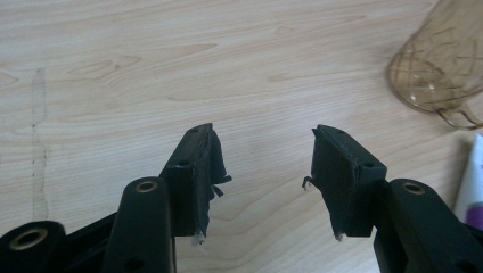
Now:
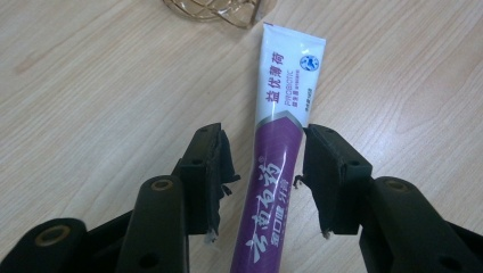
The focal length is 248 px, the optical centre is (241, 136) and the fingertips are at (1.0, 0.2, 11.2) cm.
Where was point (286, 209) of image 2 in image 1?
out of view
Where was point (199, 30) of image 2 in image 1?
[412, 114]
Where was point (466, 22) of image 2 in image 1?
out of view
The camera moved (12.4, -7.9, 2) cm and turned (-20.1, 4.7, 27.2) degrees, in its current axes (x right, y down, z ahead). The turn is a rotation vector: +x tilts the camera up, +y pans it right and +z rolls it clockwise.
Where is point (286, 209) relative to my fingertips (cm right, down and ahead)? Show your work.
Match in image 1: out of view, so can't triangulate
Depth: about 14.2 cm
Right of the camera = (x - centre x) * depth / focal length = (286 - 241) * 14.2 / 248 = 2.6 cm
Down from the camera = (y - centre y) * depth / focal length = (209 - 136) * 14.2 / 248 = 4.2 cm
From the fingertips = (right, down, depth) - fingertips = (2.6, 4.2, 14.2) - (1.0, 0.2, 11.2) = (1.6, 4.0, 3.0) cm
Between the fingers? no
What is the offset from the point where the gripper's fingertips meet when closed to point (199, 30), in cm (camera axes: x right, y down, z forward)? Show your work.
Match in image 1: (412, 114)
Lens distortion: small
Corrected for the turn = (412, 114) rotated by (20.1, -4.7, -27.2) degrees = (355, -57)
Shift in x = 355 - 199 = 156 px
Pixels from centre = 355 - 241 = 114 px
Depth = (focal length * move right - pixels from centre * move ahead) / shift = (248 * 12.4 - 114 * 2) / 156 = (3075.2 - 228) / 156 = 2847.2 / 156 = 18.3 cm
Right of the camera = (x - centre x) * depth / focal length = (199 - 241) * 18.3 / 248 = -3.1 cm
Down from the camera = (y - centre y) * depth / focal length = (30 - 136) * 18.3 / 248 = -7.8 cm
From the fingertips = (right, down, depth) - fingertips = (-3.1, -7.8, 18.3) - (1.0, 0.2, 11.2) = (-4.1, -8.0, 7.1) cm
Between the fingers? no
